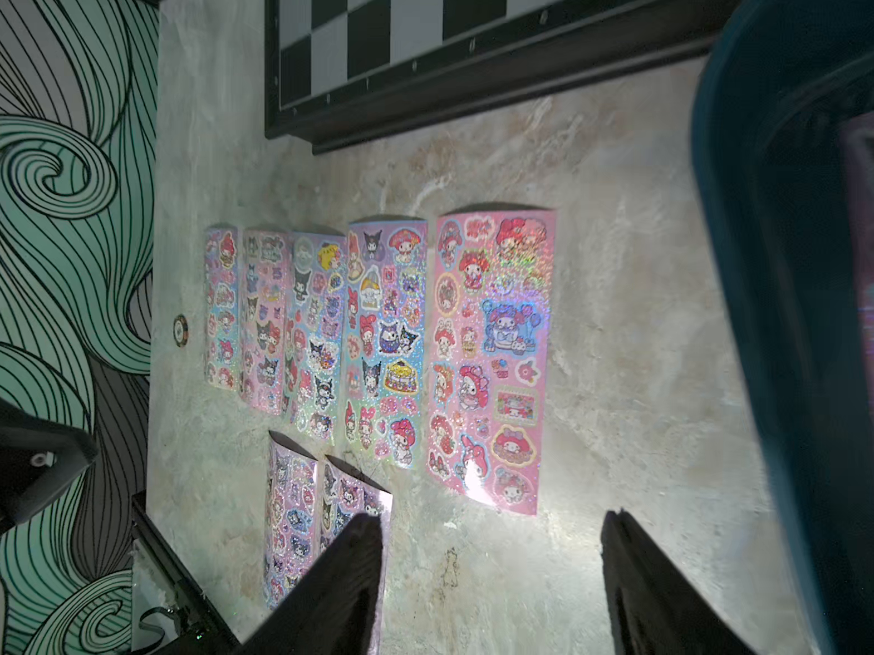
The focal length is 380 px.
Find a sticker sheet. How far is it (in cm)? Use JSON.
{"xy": [490, 289], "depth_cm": 23.5}
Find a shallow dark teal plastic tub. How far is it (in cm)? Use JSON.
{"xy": [816, 55], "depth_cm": 13.5}
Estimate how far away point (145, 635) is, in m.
0.63
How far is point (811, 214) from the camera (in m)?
0.15
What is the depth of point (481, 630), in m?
0.26
